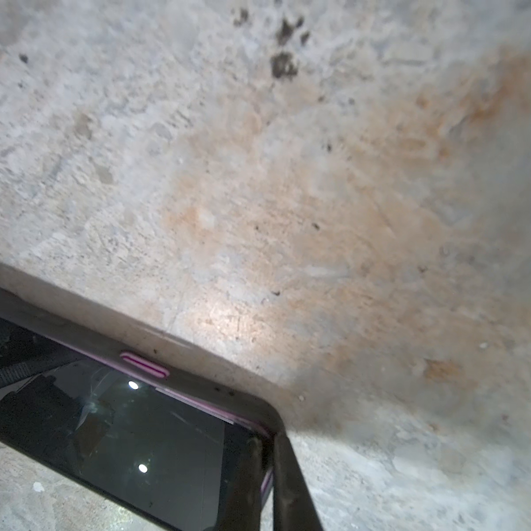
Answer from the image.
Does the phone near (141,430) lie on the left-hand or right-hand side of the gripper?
Left.

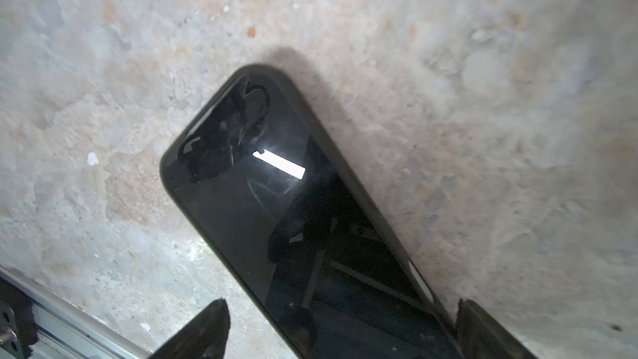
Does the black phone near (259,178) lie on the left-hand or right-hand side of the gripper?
Left.

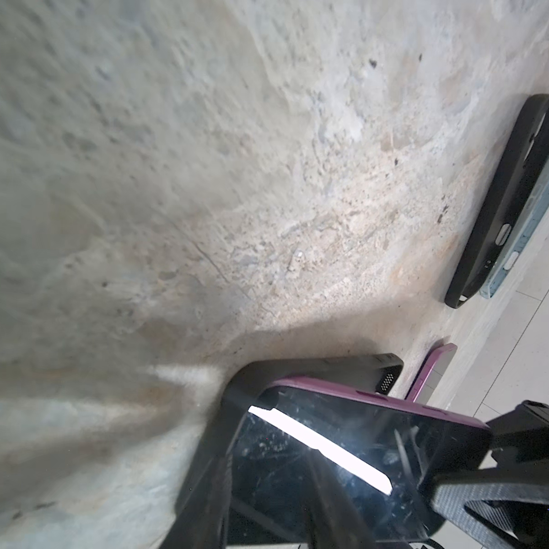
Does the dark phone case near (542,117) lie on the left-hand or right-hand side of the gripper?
Right.

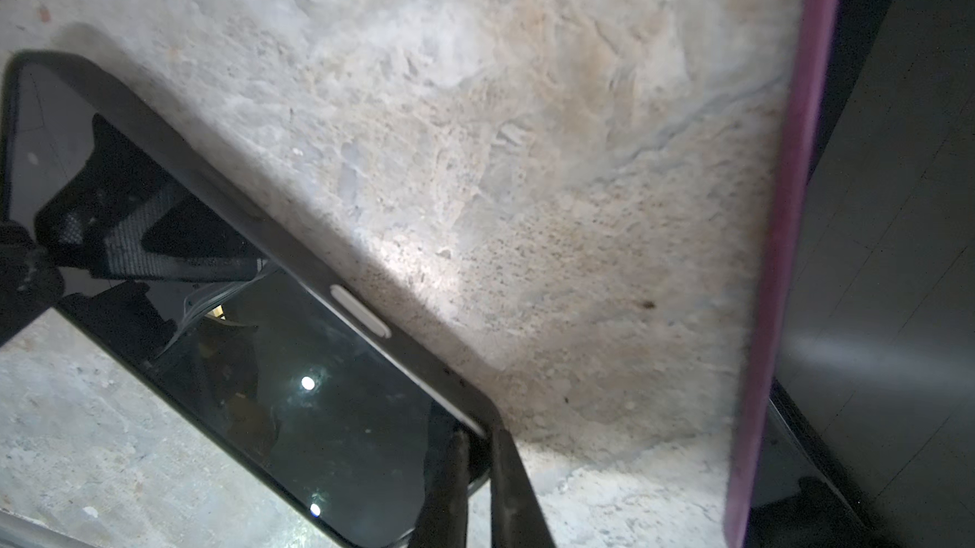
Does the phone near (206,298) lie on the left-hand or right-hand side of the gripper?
Left.

